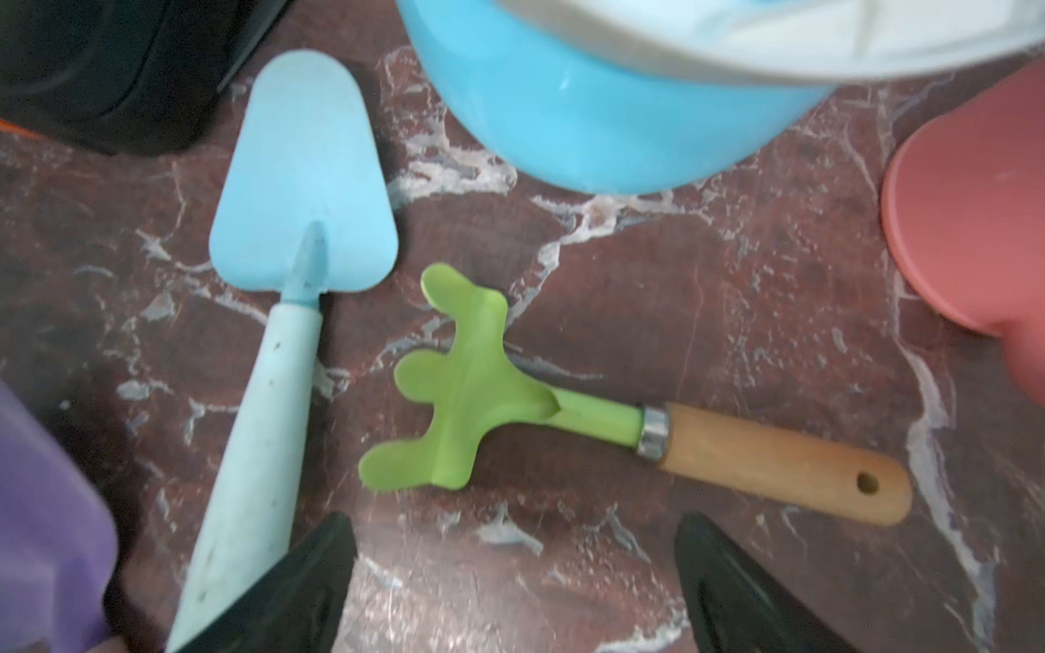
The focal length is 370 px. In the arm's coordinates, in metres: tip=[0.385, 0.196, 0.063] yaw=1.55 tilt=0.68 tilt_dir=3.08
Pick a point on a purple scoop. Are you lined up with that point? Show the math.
Purple scoop: pixel (81, 549)
Spot straight below the gripper: (511, 490)
Error right in the image ~ -0.157 m
Error up in the image ~ -0.019 m
Image right, in the arm's axes = (cos(yaw), sin(yaw)) = (cos(1.55), sin(1.55)) = (0.021, 1.000)
Image up, in the arm's axes = (-sin(yaw), cos(yaw)) = (-1.000, 0.021)
Move = error right * image right + error up * image up = -0.157 * (0.021, 1.000) + (-0.019) * (-1.000, 0.021) = (0.016, -0.157) m
Goal = tip + move = (0.385, 0.196) + (0.016, -0.157) = (0.401, 0.039) m
Distance to move = sqrt(0.016**2 + (-0.157)**2) = 0.158 m
Lined up (within 0.02 m)? 0.158 >= 0.02, so no
